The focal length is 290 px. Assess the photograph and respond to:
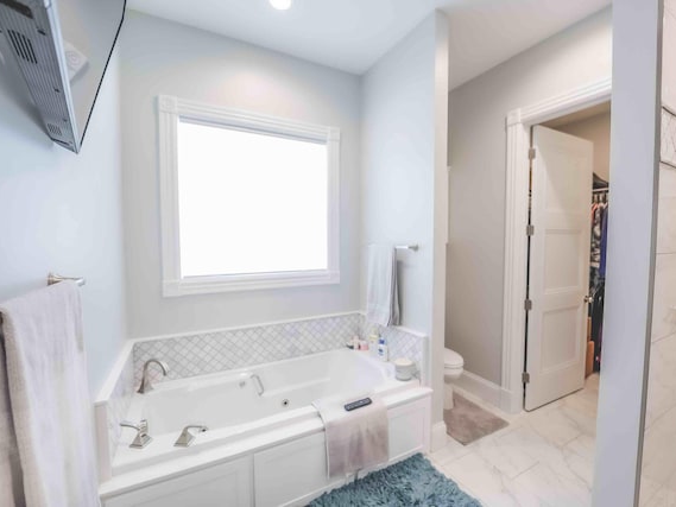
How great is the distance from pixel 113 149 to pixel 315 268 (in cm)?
150

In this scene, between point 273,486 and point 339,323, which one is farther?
point 339,323

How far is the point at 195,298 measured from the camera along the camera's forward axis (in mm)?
2058

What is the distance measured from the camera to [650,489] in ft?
2.67

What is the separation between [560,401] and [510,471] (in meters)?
1.10

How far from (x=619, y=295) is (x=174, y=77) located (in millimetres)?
2566

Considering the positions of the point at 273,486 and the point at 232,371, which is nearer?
the point at 273,486

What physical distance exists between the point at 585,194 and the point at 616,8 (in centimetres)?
216

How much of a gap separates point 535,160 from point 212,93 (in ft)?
8.01

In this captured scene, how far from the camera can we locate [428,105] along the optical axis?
6.01 feet

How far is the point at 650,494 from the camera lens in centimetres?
82

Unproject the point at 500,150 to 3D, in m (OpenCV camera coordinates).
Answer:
(1.34, -0.85, 2.30)

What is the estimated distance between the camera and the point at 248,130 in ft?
7.15

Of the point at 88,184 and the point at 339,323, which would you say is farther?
the point at 339,323

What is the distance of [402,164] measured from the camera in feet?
6.81

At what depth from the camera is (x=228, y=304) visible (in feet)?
7.04

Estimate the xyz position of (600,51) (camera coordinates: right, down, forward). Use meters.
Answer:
(1.62, -1.24, 1.71)

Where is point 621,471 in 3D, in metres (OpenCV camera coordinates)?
(0.82, 0.63, 0.79)

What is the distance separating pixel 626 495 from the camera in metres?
0.78

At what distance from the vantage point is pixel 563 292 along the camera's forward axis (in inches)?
92.6

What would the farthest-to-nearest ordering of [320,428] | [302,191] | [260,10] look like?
[302,191] → [260,10] → [320,428]

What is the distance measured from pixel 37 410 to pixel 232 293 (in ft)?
5.32

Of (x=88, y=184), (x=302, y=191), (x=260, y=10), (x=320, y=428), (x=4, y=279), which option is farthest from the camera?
(x=302, y=191)
